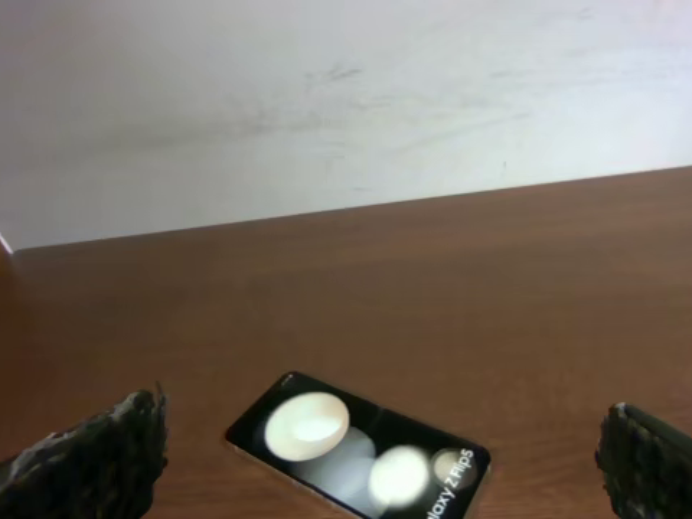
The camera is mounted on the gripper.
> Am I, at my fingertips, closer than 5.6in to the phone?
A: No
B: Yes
A
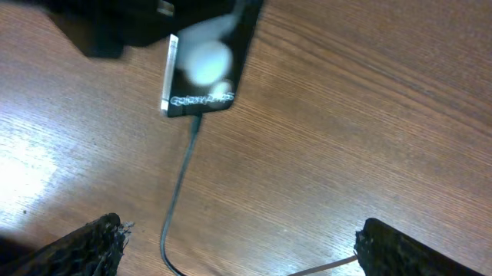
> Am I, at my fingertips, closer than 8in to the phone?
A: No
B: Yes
B
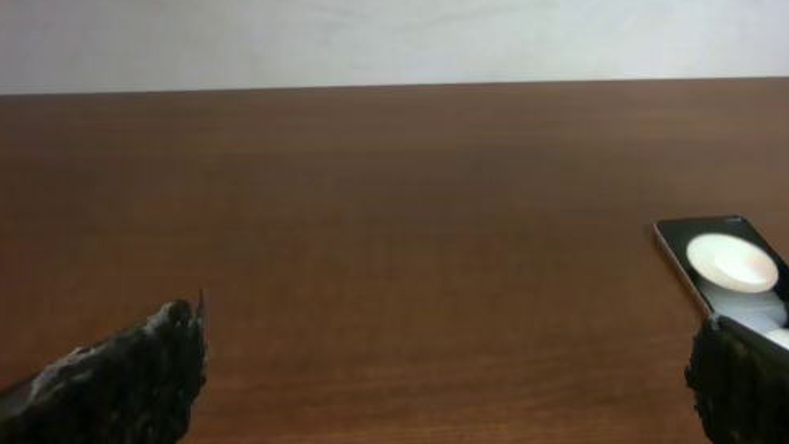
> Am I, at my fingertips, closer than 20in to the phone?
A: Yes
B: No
A
